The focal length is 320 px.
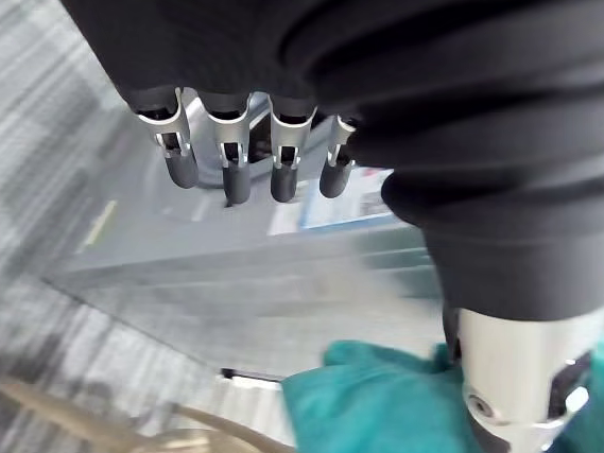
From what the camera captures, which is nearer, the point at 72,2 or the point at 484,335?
the point at 72,2

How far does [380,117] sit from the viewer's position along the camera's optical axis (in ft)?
0.204

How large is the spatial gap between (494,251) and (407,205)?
19mm

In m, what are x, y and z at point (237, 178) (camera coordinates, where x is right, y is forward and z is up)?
(-0.034, 0.168, 0.025)

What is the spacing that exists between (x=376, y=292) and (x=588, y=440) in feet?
0.654

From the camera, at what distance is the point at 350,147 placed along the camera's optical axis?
0.072m

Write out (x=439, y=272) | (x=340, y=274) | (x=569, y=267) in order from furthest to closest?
(x=340, y=274) → (x=439, y=272) → (x=569, y=267)

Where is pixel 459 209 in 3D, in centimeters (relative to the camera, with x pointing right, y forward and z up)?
(3.0, 6.1, 0.3)

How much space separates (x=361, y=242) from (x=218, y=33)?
0.212 m

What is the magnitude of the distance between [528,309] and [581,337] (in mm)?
22

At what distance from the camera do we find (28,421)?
1.684 ft

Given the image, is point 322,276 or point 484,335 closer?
point 484,335

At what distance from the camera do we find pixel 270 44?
6.3 cm

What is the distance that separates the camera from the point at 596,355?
0.418 feet

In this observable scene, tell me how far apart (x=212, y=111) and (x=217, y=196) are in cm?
27.6

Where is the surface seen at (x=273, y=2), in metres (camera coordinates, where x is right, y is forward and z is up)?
(-0.005, 0.054, 0.037)

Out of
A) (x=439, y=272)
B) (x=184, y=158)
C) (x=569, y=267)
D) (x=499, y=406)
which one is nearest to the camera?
(x=569, y=267)

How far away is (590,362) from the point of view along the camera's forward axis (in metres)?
0.089

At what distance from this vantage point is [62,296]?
1.942 feet

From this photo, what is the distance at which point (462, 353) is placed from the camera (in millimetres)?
113

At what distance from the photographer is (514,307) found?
0.067 meters

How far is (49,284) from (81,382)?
0.644 feet

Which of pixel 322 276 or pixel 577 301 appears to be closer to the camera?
pixel 577 301
